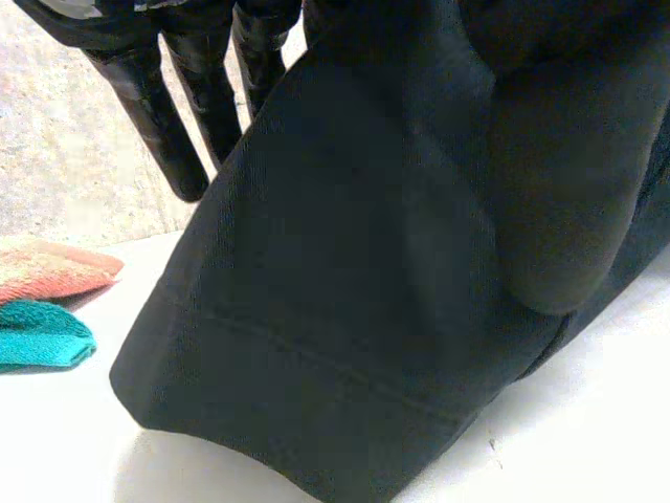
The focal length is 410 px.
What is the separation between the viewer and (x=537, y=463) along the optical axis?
127mm

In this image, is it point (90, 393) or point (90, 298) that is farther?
point (90, 298)

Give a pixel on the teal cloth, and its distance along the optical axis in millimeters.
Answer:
(37, 333), 223 millimeters

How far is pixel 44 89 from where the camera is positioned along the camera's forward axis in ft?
1.644

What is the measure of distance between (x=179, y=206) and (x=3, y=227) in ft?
0.691

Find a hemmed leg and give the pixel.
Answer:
(345, 294)

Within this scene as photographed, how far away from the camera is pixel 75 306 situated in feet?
0.978

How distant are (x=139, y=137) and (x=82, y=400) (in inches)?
18.45

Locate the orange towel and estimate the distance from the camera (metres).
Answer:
[52,267], 0.267 metres

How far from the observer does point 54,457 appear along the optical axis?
15.1cm

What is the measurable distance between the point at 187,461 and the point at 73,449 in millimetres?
49

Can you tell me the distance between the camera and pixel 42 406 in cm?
18.2

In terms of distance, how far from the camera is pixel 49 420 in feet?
0.562

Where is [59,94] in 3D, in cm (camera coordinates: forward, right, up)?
(50.9, -34.6, 20.0)

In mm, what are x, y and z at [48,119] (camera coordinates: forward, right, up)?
(509, -359, 169)

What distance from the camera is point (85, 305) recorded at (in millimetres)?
301

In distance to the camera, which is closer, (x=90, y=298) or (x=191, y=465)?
(x=191, y=465)

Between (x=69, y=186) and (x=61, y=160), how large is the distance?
0.032 meters

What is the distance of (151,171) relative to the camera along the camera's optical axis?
0.577 metres

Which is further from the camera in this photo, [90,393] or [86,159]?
[86,159]
